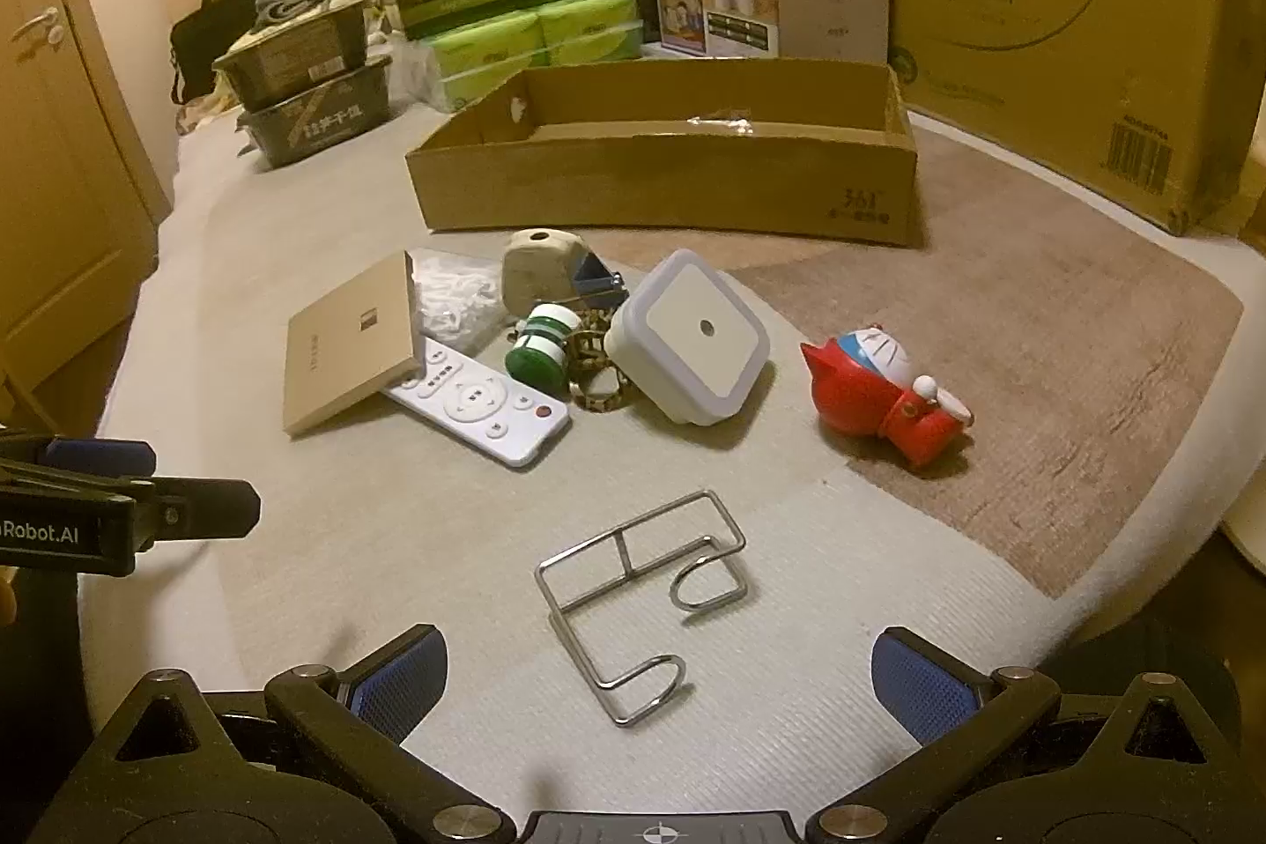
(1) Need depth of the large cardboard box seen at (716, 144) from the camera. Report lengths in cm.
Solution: 35.2 centimeters
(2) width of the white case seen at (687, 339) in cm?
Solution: 6.6 centimeters
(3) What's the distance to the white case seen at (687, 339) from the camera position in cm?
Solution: 26.9 centimeters
